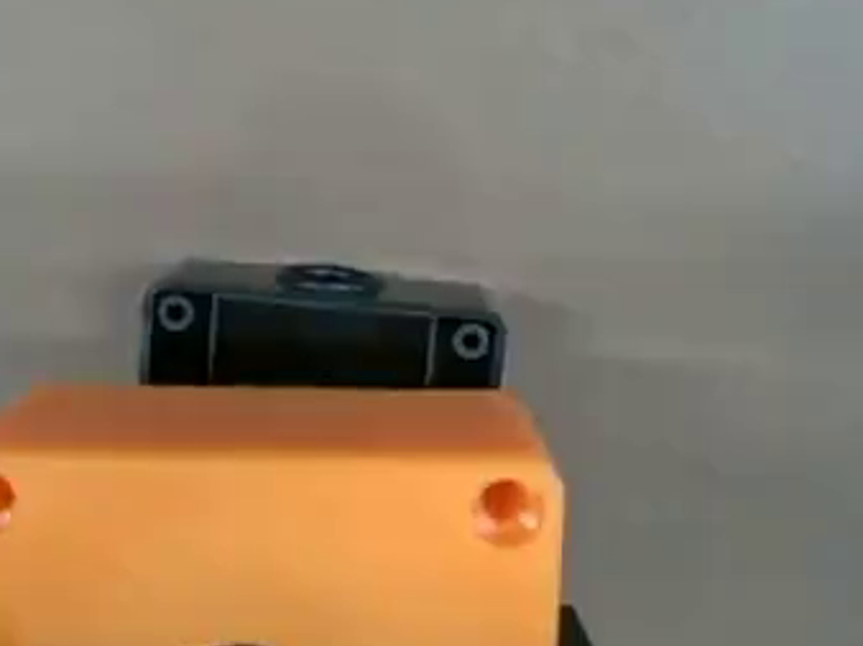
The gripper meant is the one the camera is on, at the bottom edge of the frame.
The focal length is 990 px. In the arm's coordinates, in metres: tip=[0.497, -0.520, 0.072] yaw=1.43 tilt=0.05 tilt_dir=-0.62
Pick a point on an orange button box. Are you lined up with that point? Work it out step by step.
Orange button box: at (246, 642)
Going straight down, the gripper lands at: (268, 628)
Offset right in the image ≈ 0.001 m
Offset up in the image ≈ 0.016 m
Image right, in the arm's axes = (cos(yaw), sin(yaw)) = (cos(1.43), sin(1.43)) = (0.140, 0.990)
Image up, in the arm's axes = (-sin(yaw), cos(yaw)) = (-0.990, 0.140)
Move = offset right · image right + offset up · image up = 0.001 · (0.140, 0.990) + 0.016 · (-0.990, 0.140) = (-0.016, 0.003) m
Goal = tip + move = (0.497, -0.520) + (-0.016, 0.003) = (0.481, -0.517) m
Length of the move = √((-0.016)² + 0.003²) = 0.016 m
Lined up (within 0.02 m)? 0.016 < 0.02, so yes
